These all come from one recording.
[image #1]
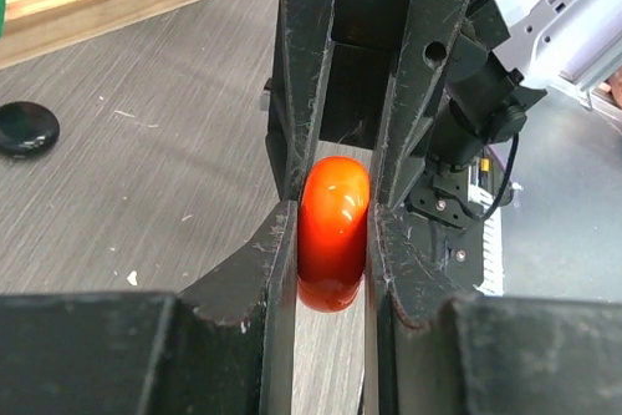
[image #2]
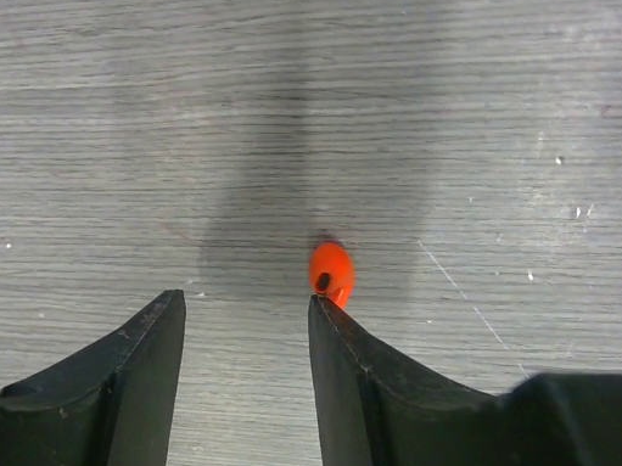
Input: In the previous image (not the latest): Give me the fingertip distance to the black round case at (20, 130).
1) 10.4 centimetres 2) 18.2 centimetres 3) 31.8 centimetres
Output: 3) 31.8 centimetres
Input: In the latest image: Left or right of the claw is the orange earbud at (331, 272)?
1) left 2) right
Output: 2) right
